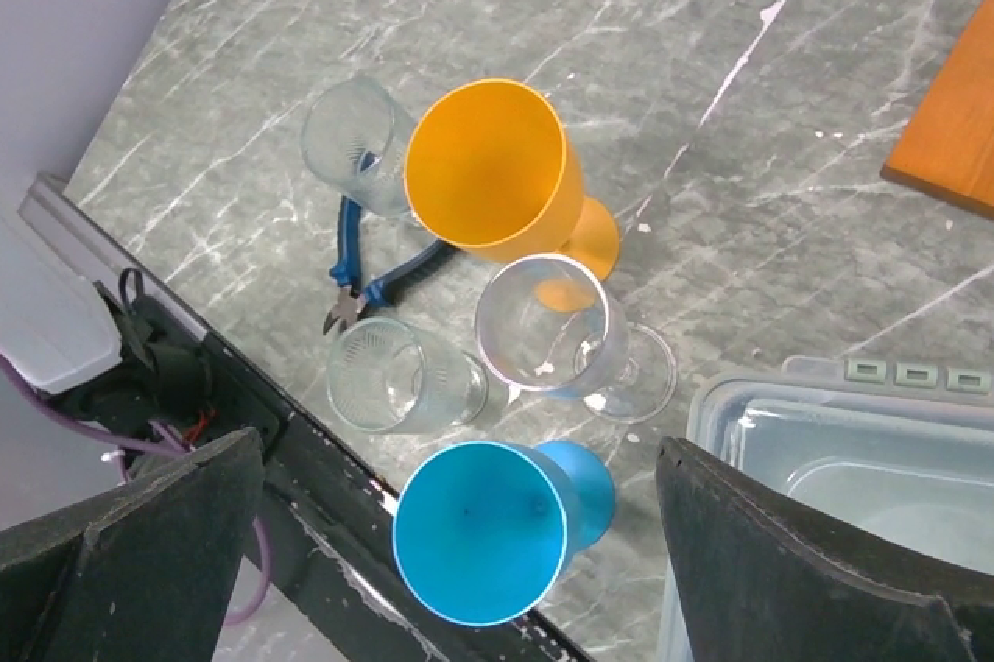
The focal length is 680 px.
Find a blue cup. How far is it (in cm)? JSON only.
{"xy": [508, 505], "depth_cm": 40.6}
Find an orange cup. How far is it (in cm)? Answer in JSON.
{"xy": [494, 172], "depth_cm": 38.8}
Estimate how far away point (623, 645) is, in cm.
43.7
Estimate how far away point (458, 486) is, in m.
0.359
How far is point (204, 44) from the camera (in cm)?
62.1
